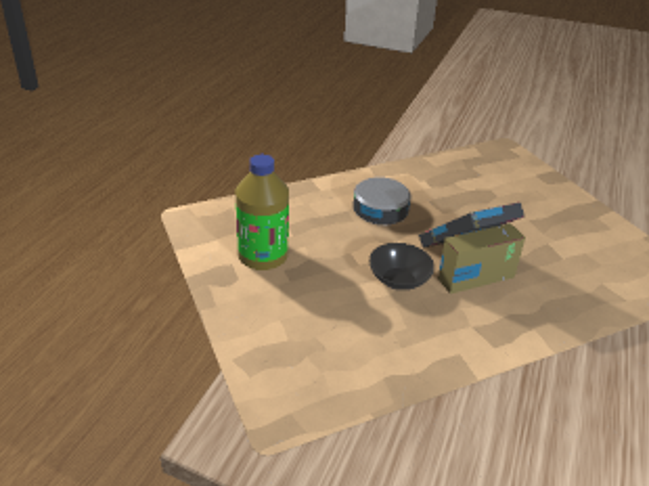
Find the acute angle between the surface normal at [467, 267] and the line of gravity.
Approx. 90°
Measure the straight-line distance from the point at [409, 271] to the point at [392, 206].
Approx. 11 cm
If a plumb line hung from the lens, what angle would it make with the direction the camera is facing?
Approx. 51°
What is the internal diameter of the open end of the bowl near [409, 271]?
Approx. 8 cm
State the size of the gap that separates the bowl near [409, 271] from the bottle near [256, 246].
Approx. 11 cm
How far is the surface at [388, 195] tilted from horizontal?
Approx. 2°
